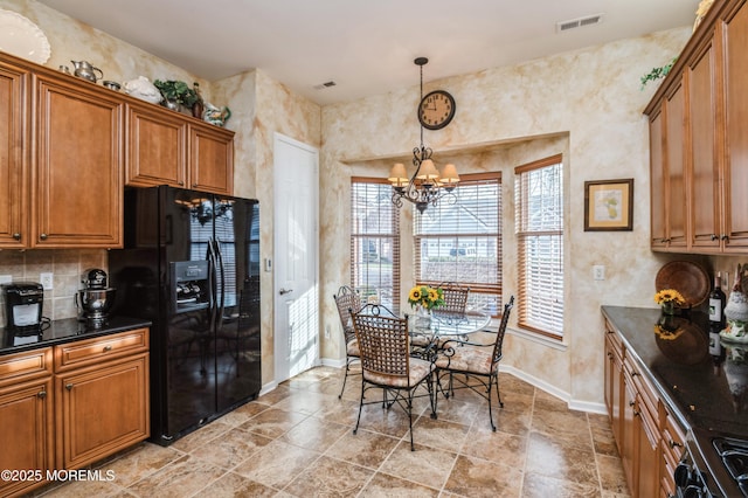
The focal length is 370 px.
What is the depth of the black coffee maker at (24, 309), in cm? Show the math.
Edges: (24, 281), (24, 335)
True size ≈ 34.3 cm
Size in pixels = 335 − 281 = 54 px
Distance from the camera = focal length × true size / size in pixels = 370 × 34.3 / 54 = 235.0 cm
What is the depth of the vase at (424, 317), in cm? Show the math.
Edges: (422, 306), (422, 329)
True size ≈ 21.2 cm
Size in pixels = 329 − 306 = 23 px
Distance from the camera = focal length × true size / size in pixels = 370 × 21.2 / 23 = 341.0 cm
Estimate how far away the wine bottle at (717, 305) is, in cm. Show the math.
Edges: (719, 272), (715, 330)
True size ≈ 35.5 cm
Size in pixels = √((719 − 715)² + (330 − 272)²) = 58 px
Distance from the camera = focal length × true size / size in pixels = 370 × 35.5 / 58 = 226.5 cm
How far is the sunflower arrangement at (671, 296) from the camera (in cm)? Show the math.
Edges: (654, 299), (685, 299)
True size ≈ 22.5 cm
Size in pixels = 685 − 654 = 31 px
Distance from the camera = focal length × true size / size in pixels = 370 × 22.5 / 31 = 268.5 cm
